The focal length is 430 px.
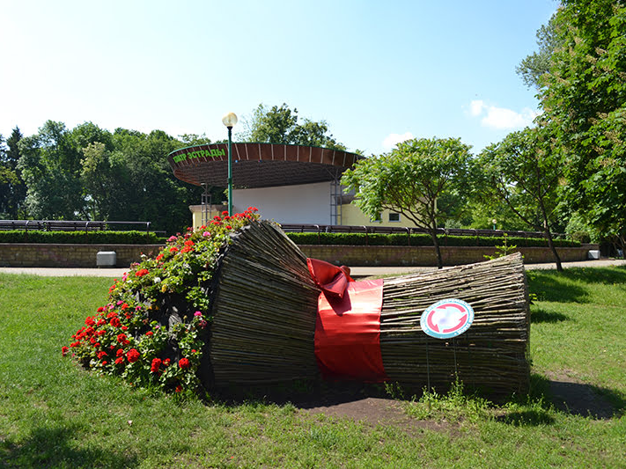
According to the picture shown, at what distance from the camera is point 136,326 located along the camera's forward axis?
5272 millimetres

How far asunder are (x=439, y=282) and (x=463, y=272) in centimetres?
30

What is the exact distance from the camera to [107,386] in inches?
189

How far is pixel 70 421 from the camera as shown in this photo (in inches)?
154

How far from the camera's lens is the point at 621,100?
29.3 ft

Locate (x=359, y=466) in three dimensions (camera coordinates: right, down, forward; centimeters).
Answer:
(36, 178, 332)

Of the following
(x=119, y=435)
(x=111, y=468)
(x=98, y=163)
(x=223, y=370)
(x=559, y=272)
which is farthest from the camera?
(x=98, y=163)

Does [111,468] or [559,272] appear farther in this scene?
[559,272]

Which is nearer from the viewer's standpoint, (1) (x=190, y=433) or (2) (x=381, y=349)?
(1) (x=190, y=433)

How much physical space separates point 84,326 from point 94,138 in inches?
1744

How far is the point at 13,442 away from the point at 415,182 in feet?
44.7

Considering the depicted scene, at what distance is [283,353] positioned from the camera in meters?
5.10

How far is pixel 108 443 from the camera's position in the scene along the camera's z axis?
359cm

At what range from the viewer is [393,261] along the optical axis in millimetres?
21768

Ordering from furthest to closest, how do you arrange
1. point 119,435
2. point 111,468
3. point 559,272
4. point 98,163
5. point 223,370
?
1. point 98,163
2. point 559,272
3. point 223,370
4. point 119,435
5. point 111,468

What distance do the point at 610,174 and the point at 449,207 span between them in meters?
10.4

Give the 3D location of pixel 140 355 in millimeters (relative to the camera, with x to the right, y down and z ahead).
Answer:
(-2016, 1418, 5036)

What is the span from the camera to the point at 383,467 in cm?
329

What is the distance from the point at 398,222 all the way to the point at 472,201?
14539 millimetres

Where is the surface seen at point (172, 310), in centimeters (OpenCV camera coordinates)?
(-167, 89, 510)

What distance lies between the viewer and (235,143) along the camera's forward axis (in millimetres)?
23422

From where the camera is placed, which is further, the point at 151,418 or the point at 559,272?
the point at 559,272

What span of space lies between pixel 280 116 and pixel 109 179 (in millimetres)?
19207
